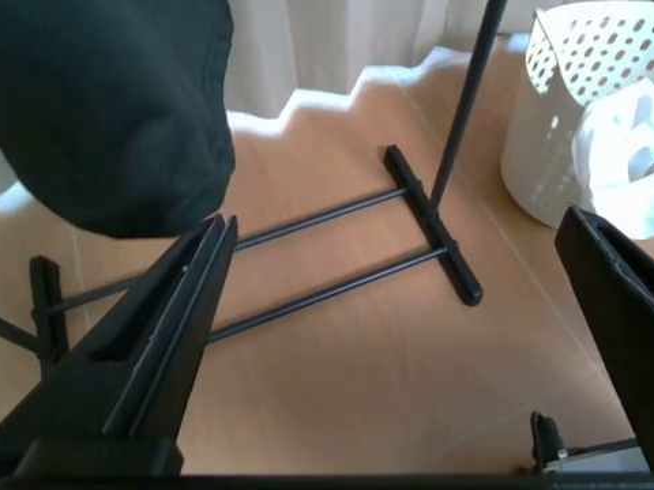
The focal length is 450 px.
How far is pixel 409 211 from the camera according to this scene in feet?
3.247

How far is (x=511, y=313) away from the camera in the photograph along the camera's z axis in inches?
34.11

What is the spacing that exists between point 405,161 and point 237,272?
17.69 inches

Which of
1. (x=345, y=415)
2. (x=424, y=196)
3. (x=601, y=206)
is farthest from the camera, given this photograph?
(x=424, y=196)

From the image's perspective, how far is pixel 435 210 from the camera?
91.5 centimetres

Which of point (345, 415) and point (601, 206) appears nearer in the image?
point (601, 206)

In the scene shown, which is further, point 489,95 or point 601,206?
point 489,95

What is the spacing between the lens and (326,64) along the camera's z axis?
1.054m

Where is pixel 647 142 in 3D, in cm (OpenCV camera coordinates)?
(49.6, -16.0, 64.8)

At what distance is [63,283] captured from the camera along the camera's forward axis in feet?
3.056

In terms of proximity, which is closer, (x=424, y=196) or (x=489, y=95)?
(x=424, y=196)

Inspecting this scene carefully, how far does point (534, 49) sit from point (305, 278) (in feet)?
2.117

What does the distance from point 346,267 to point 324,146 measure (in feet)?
1.094

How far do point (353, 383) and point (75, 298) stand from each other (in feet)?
1.817

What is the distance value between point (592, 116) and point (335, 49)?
0.588 meters

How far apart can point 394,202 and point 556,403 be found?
52.1cm

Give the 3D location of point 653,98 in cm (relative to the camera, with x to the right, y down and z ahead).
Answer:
(51.9, -23.4, 66.5)

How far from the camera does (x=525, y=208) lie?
957mm

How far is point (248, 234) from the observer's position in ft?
3.198

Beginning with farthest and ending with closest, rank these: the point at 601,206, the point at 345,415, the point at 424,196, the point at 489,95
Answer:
1. the point at 489,95
2. the point at 424,196
3. the point at 345,415
4. the point at 601,206

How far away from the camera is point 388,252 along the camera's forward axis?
944 mm

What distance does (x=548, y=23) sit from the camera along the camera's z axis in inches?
32.43

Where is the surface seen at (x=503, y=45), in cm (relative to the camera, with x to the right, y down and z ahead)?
(50.5, -57.3, 123.7)
